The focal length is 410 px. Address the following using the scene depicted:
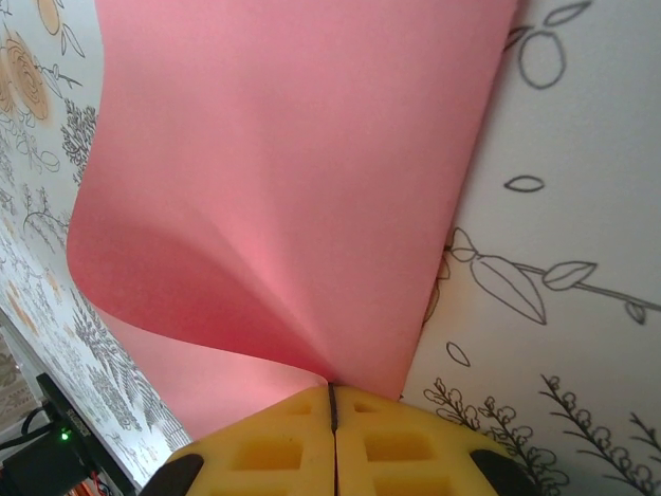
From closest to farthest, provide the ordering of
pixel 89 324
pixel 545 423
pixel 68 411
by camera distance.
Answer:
pixel 545 423 → pixel 89 324 → pixel 68 411

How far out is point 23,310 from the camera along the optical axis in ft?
1.25

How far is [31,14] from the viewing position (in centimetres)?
11.9

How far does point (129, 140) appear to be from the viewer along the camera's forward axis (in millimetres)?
98

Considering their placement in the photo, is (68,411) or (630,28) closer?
(630,28)

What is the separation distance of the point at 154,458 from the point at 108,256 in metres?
0.20

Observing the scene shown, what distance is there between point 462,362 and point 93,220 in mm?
103

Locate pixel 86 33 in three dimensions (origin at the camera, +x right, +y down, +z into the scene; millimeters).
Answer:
(-61, -54, 103)

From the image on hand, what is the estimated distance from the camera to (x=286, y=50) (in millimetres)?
61

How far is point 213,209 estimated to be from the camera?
8.8 centimetres

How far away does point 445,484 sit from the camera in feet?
0.19

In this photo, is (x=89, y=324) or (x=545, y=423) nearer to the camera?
(x=545, y=423)

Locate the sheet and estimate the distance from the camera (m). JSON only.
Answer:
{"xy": [297, 184], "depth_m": 0.069}

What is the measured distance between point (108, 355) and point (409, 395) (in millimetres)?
206

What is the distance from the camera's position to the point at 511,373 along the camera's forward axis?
0.06 metres

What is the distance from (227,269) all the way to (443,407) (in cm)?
5.3

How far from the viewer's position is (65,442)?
0.41 meters

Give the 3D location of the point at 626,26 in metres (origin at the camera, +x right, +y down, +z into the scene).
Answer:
(0.027, -0.020, 0.038)
